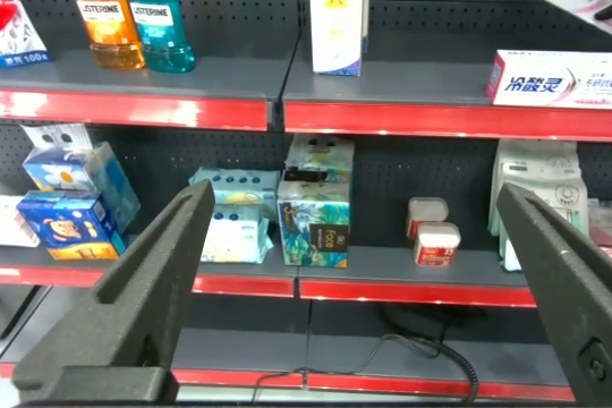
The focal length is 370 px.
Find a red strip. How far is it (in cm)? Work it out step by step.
Location: (117, 108)
Endpoints: (117, 123), (118, 93)
Span in the image = sqrt((118 - 117)^2 + (123 - 93)^2) = 30 px
Real span ≈ 4.1 cm
Distance = focal length * real span / span in the image = 370 * 4.1 / 30 = 50.6 cm
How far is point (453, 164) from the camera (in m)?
0.896
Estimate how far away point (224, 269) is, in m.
0.766
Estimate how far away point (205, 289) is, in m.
0.764
